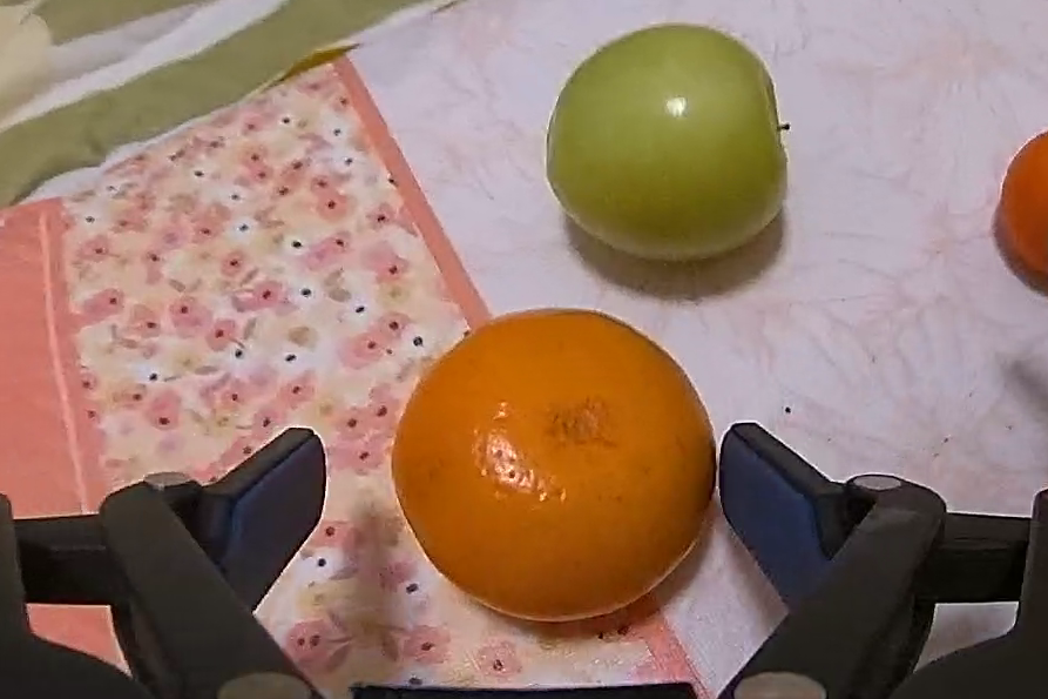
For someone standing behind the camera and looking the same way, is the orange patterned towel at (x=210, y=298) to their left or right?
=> left
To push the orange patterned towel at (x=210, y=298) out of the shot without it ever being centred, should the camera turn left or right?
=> right
